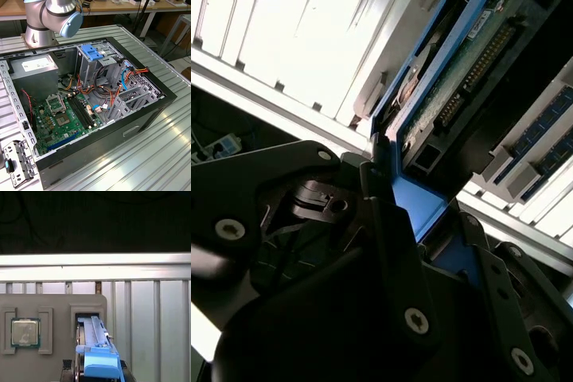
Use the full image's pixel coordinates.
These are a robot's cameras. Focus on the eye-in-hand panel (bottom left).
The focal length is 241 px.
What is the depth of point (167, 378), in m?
0.328
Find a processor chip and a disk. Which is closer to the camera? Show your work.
Processor chip: pixel (25, 332), depth ≈ 30.3 cm
Disk: pixel (94, 332), depth ≈ 19.6 cm
Depths: 19.6 < 30.3
Answer: disk
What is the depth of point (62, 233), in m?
1.146
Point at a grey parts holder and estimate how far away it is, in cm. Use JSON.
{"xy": [58, 303], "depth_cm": 31.6}
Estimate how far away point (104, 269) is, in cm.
32.6
